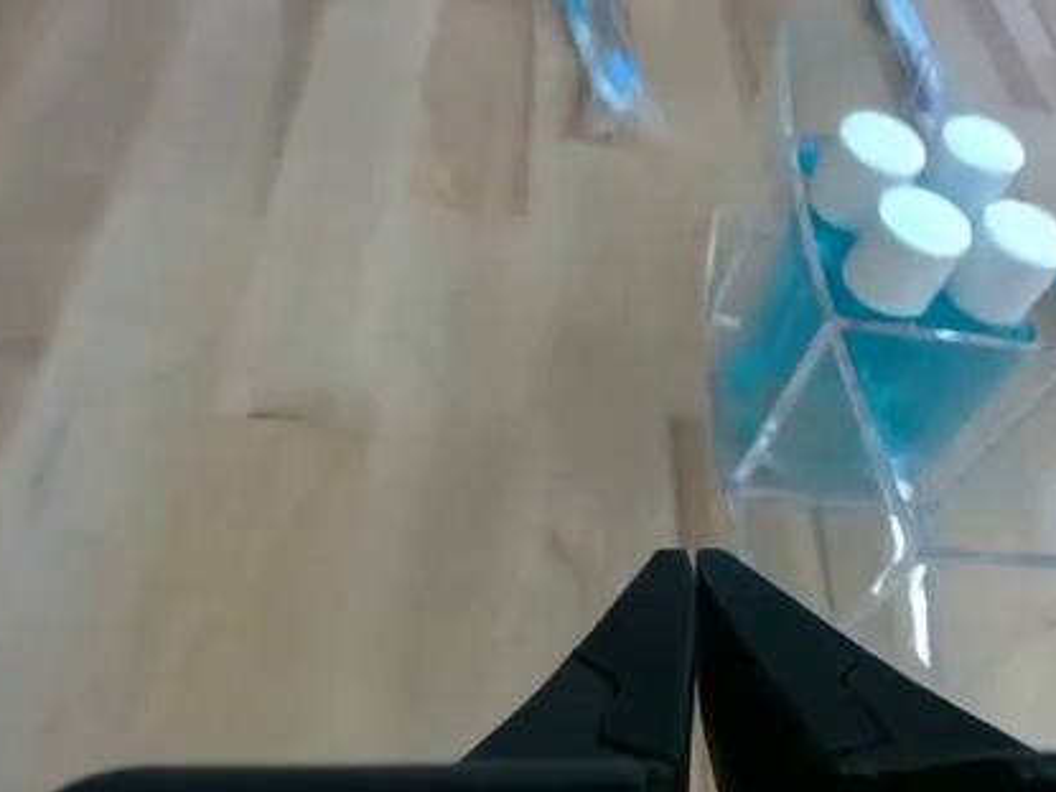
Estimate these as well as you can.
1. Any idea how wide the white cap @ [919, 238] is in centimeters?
About 2.1 centimetres
